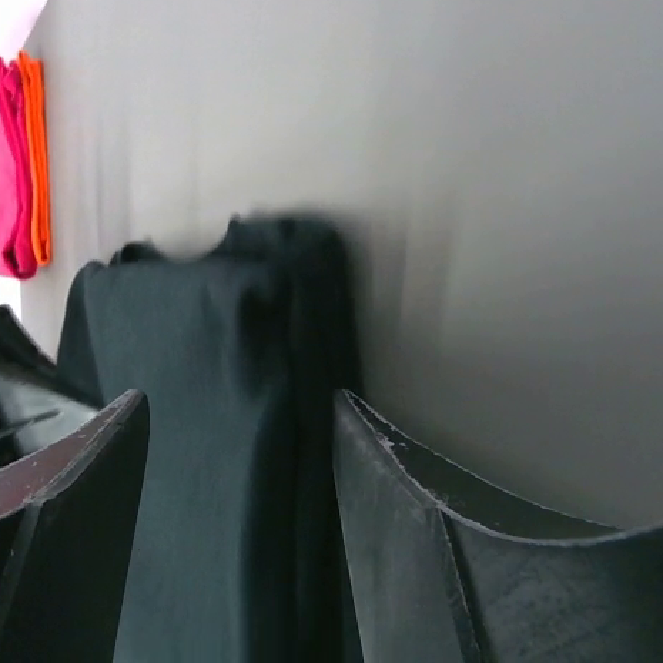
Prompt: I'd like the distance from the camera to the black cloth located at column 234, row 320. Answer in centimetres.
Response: That's 15.8cm.

